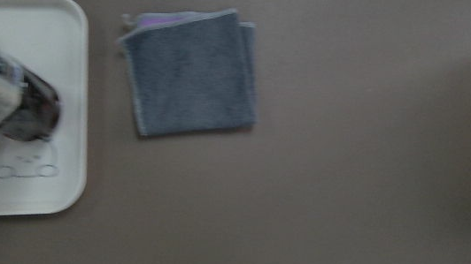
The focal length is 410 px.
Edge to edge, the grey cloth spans 12.9 cm.
